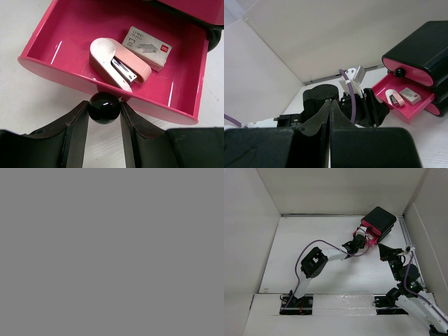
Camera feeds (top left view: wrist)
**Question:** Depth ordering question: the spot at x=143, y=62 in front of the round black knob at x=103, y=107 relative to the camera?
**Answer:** No.

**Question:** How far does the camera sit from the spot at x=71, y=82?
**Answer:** Approx. 13.8 cm.

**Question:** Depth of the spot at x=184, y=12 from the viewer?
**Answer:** Approx. 13.8 cm.

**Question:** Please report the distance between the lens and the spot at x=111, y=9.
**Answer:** Approx. 17.8 cm.

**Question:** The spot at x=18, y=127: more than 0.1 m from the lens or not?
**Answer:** Yes.

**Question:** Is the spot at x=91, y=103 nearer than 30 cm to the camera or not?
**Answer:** Yes.

